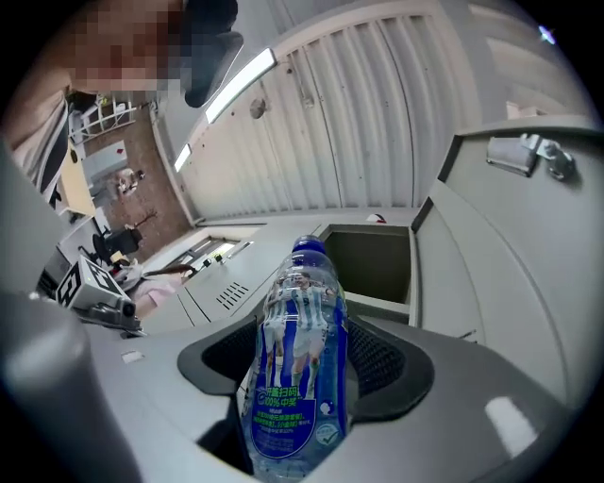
**Question:** Let me know the depth of the spot at x=246, y=301. Round it. Tell me briefly.
**Answer:** The depth is 26 centimeters.

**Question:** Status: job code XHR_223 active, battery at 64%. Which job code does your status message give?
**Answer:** XHR_223

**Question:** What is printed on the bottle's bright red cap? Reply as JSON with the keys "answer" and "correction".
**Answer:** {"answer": null, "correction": "The bottle's cap is blue, not red, and no print on it can be made out."}

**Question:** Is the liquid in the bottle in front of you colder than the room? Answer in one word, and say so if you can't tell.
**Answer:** Unknown

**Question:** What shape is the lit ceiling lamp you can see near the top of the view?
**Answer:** A long, narrow strip

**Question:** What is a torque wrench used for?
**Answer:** It tightens a bolt or nut to a chosen amount of turning force.

